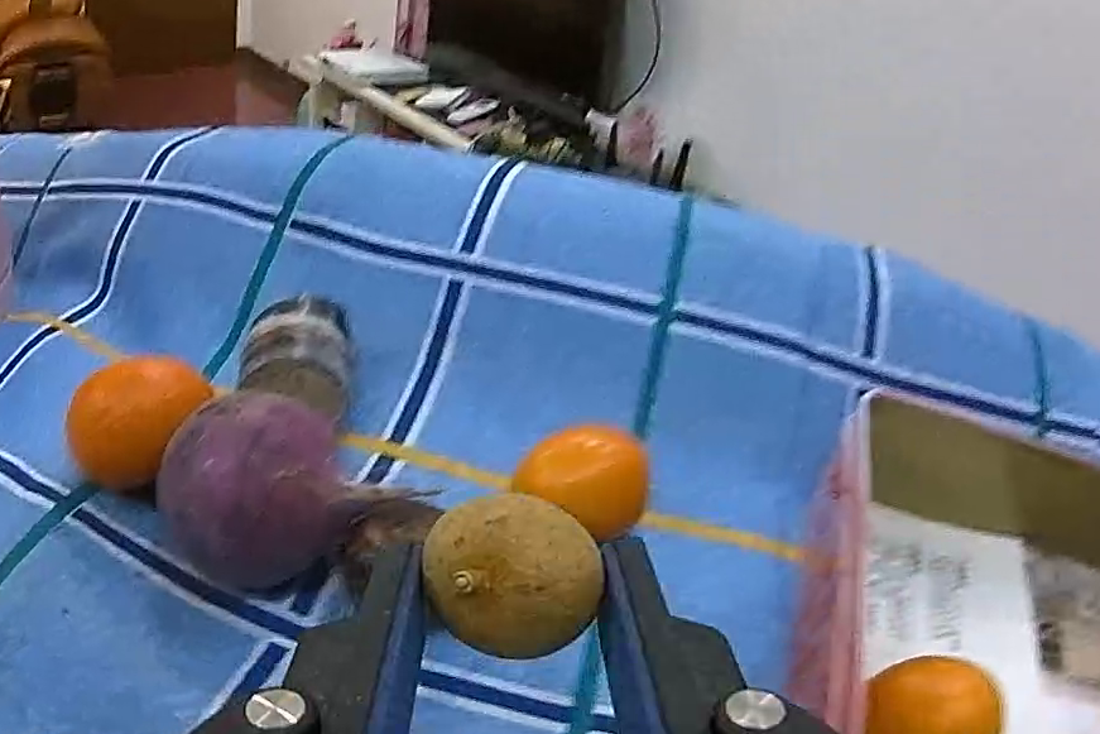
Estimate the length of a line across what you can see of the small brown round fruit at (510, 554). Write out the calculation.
Real span ≈ 2.5 cm
Edges: (499, 494), (529, 658)
Apparent span = √((529 - 499)² + (658 - 494)²) = 167 px
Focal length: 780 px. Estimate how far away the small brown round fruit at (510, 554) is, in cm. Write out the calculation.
Depth = focal length × real span / apparent span = 780 × 2.5 / 167 = 11.7 cm
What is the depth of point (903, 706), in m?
0.150
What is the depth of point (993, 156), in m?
1.083
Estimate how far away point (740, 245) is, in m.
0.291
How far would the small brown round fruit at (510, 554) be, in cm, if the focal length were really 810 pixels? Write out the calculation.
Depth = focal length × real span / apparent span = 810 × 2.5 / 167 = 12.1 cm
